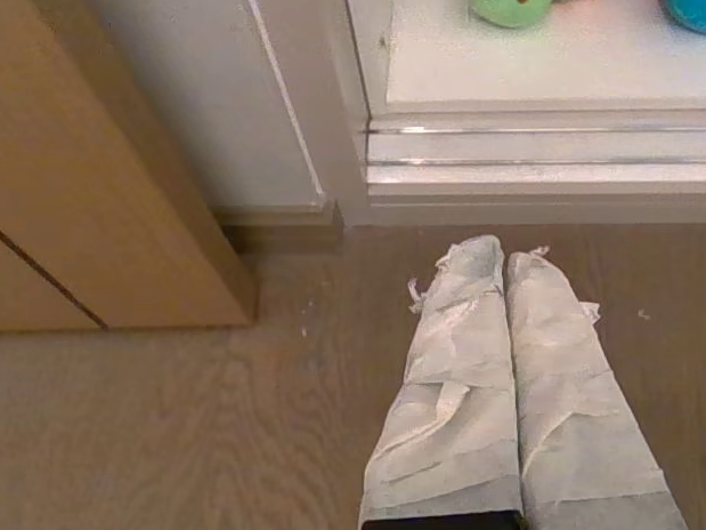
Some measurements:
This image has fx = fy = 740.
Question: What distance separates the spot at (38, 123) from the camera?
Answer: The spot at (38, 123) sits about 50.5 cm away.

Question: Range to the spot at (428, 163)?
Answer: Looks like 79.8 cm.

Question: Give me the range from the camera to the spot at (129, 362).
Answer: It's 82.1 cm away.

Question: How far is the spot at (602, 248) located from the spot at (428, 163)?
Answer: Somewhere around 21.3 cm.

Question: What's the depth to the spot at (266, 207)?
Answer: Approximately 80.2 cm.

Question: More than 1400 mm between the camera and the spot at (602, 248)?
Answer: No

